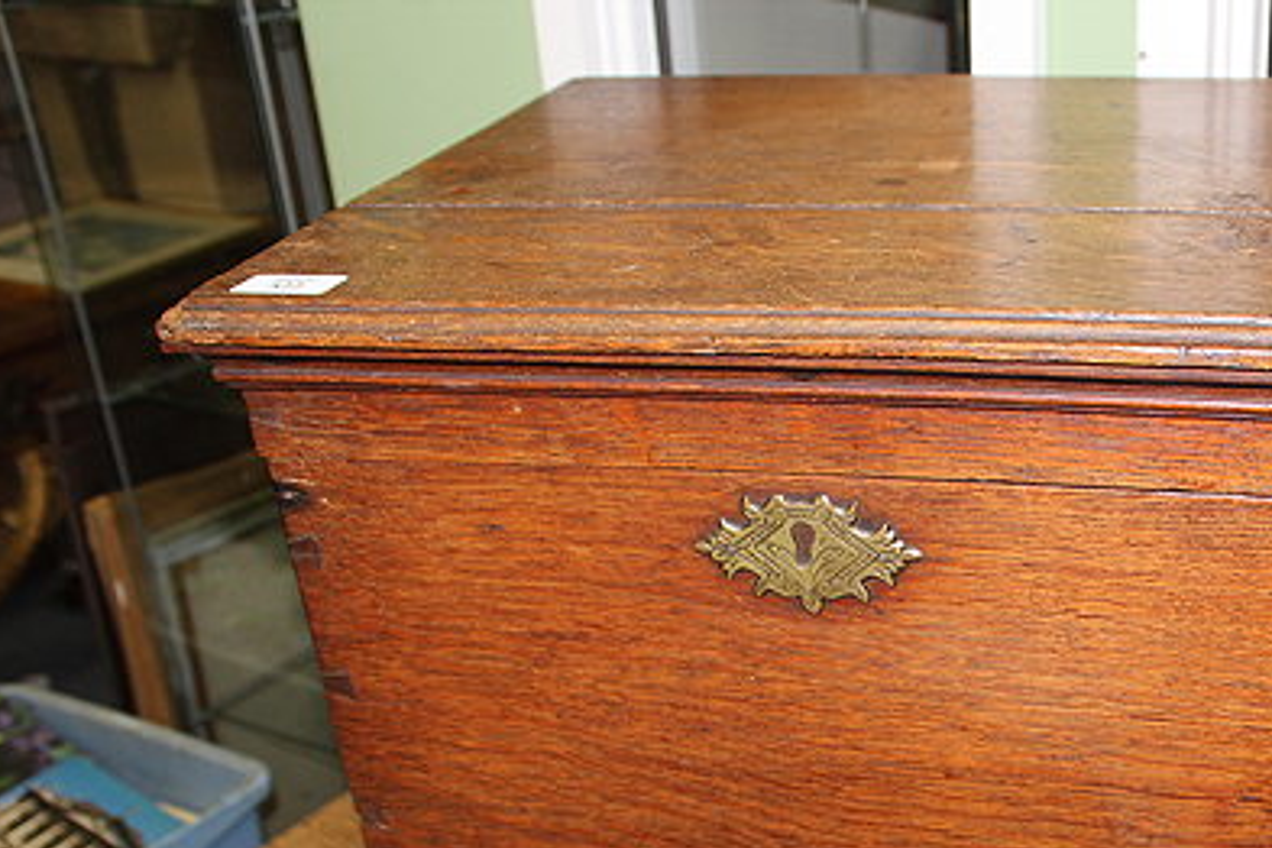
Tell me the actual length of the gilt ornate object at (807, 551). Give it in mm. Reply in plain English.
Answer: It's 82 mm long.
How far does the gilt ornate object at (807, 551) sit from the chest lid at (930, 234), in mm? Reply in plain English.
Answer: Best guess: 144 mm.
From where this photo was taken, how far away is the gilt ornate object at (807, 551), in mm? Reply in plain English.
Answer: About 1032 mm.
